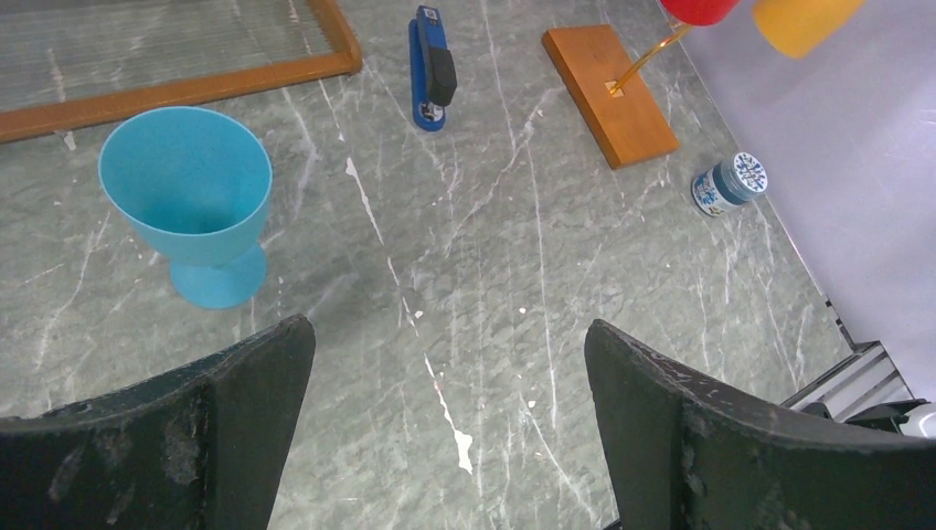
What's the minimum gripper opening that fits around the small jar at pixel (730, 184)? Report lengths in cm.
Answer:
Just about 6.2 centimeters.
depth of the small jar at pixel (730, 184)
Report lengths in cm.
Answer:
That's 61.0 centimeters.
